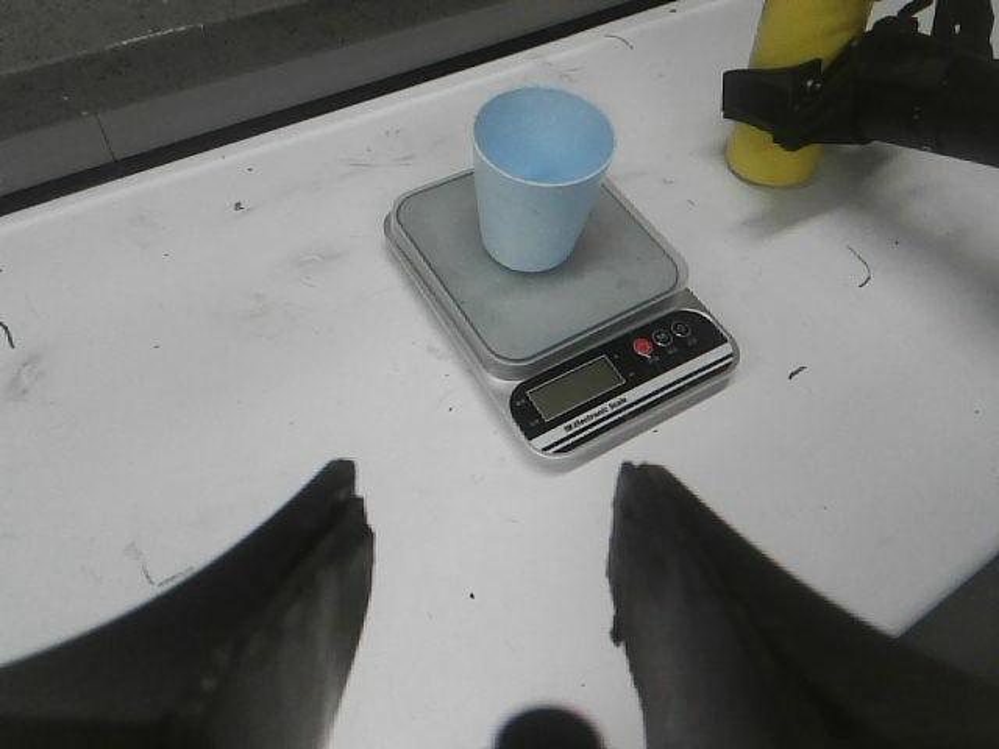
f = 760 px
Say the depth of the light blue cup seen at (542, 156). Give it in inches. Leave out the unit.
17
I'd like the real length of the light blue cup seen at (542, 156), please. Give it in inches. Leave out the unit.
4
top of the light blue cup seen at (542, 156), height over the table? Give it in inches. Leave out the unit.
5
